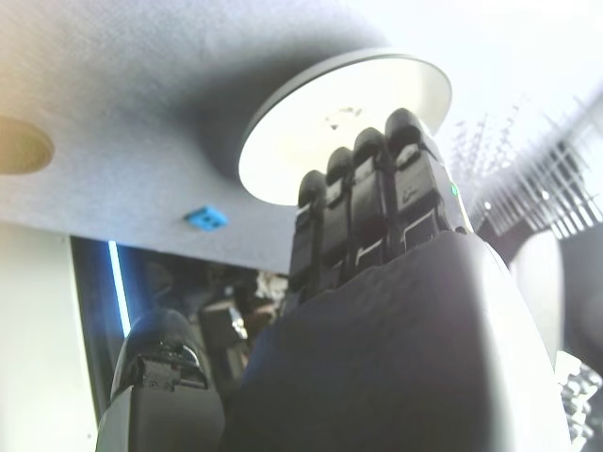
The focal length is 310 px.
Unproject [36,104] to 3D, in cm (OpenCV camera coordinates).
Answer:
(-14.9, -7.1, 15.7)

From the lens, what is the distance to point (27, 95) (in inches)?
5.93

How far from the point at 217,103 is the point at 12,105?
0.105m

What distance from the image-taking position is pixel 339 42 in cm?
19.8

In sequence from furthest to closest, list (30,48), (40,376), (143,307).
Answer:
(143,307) > (40,376) > (30,48)

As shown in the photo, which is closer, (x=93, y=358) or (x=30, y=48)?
(x=30, y=48)

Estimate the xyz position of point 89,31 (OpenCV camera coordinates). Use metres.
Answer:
(-0.106, -0.095, 0.137)

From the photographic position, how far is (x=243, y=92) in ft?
0.679

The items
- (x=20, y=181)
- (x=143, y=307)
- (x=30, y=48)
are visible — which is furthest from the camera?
(x=143, y=307)

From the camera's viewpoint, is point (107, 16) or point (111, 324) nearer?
point (107, 16)

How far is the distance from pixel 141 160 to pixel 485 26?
276mm

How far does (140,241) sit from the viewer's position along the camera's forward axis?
0.341 meters

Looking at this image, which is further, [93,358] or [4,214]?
[93,358]

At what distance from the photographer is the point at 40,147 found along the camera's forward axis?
0.176 meters

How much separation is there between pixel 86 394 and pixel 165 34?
496mm

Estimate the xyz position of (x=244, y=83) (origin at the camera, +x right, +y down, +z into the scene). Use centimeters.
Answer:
(-5.0, -10.1, 19.9)

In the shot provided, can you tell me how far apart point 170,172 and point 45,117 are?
9.3cm

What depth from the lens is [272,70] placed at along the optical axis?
0.198 metres

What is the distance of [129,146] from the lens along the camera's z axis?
212 millimetres

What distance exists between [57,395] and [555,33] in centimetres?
70.4

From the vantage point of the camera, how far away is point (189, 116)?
0.680 ft

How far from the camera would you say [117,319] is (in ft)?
1.708

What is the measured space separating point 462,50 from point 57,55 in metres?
0.266
